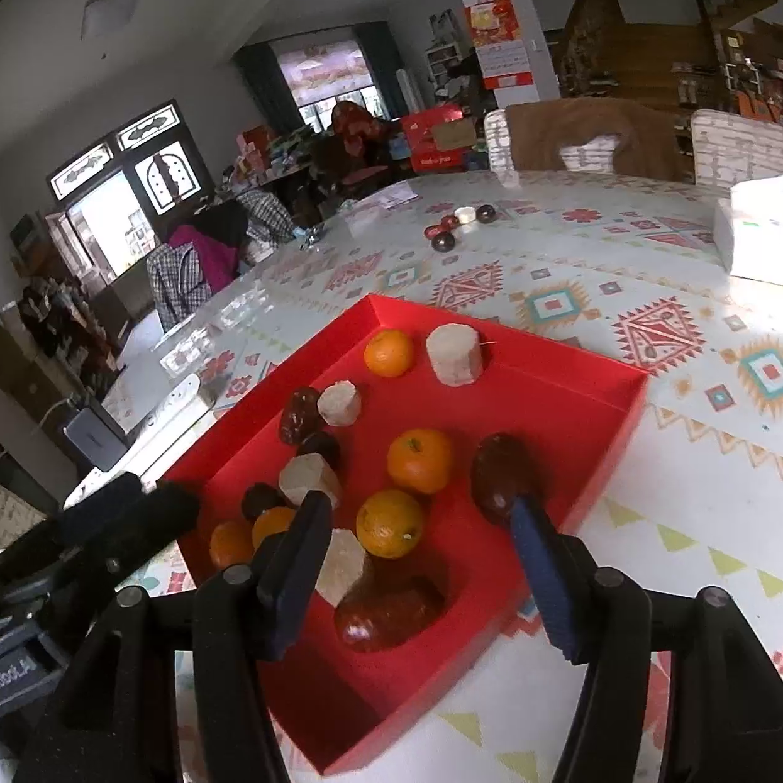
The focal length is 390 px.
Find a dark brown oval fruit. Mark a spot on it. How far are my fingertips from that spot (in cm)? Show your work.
Where the fingertips would meet: at (422, 506), depth ≈ 12.9 cm
Dark brown oval fruit: at (504, 469), depth ≈ 16.9 cm
Forward = object depth - fingertip depth = 16.9 - 12.9 = 4.0 cm
Right of the fingertips ≈ 3.7 cm
Down from the fingertips ≈ -0.5 cm
Distance = √(forward² + right² + down²) = √(4.0² + 3.7² + (-0.5)²) = 5.5 cm
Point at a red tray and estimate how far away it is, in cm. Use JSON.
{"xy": [574, 404], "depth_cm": 21.4}
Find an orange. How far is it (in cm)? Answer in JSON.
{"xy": [388, 520], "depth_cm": 16.4}
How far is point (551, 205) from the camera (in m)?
0.46
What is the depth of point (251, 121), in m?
3.78
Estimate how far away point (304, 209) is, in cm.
328.6
